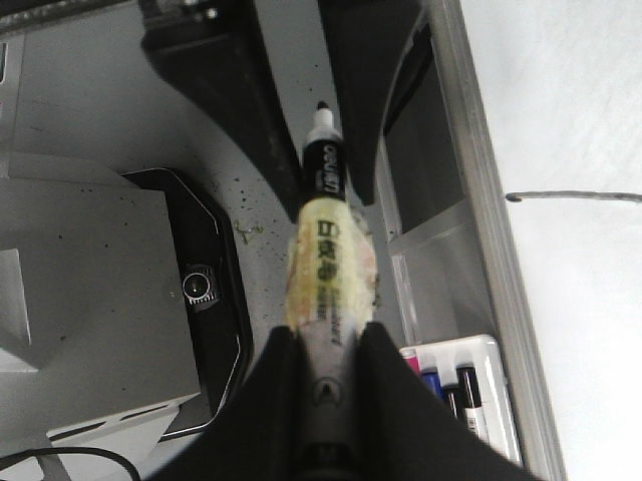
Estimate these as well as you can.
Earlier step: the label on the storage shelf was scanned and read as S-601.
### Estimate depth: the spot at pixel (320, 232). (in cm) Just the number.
13.0

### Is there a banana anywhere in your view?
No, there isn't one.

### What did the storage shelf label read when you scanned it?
S-601

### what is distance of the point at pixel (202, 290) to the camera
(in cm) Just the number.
91.0

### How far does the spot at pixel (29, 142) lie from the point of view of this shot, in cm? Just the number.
112.6

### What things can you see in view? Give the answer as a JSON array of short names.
["black gripper fingers", "marker pen with a black and pale yellow label", "white tray holding pens", "grey metal rail", "white surface", "black cable"]

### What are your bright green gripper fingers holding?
They're black, and they're holding a marker pen.

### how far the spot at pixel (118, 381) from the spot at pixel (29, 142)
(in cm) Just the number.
73.8

